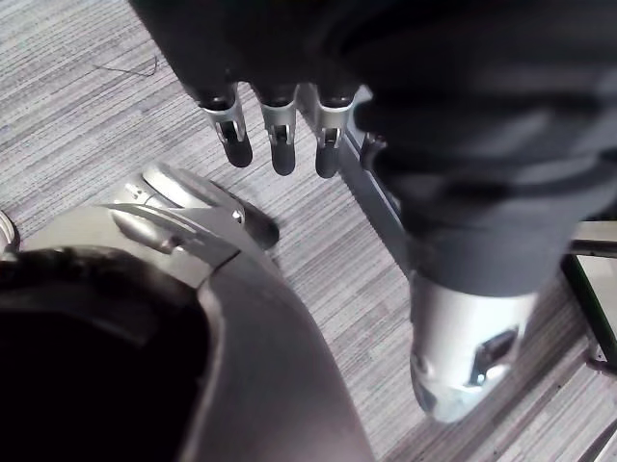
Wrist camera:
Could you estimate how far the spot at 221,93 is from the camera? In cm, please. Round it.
11
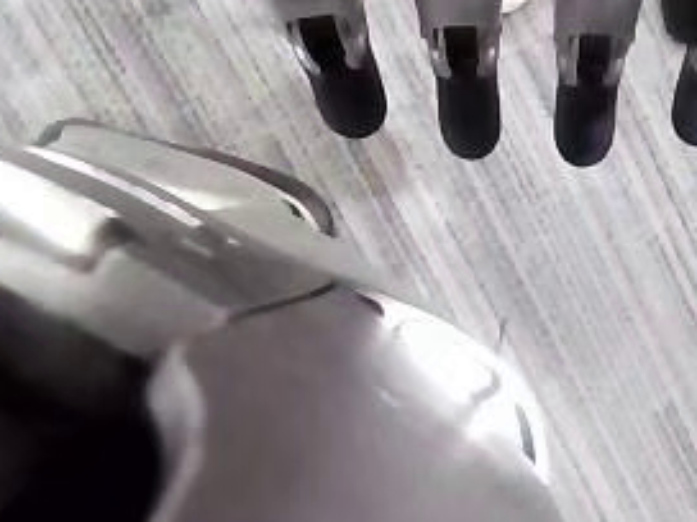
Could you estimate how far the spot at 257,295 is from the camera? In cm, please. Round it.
19
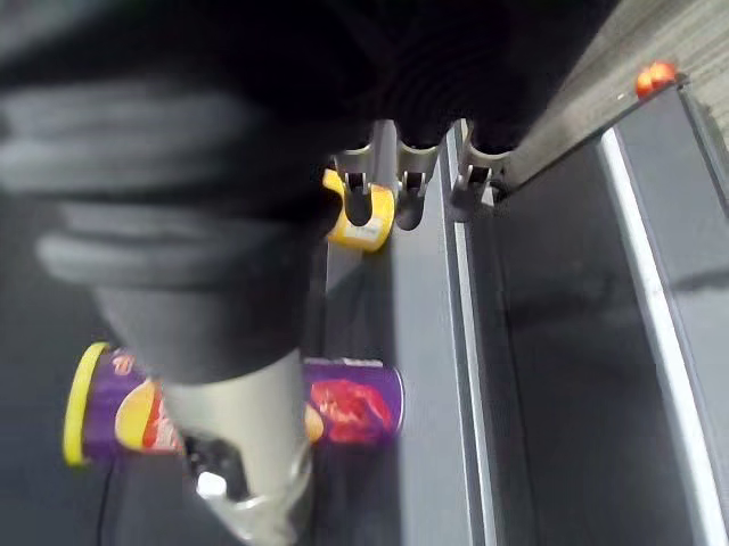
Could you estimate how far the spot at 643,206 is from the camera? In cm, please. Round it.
46
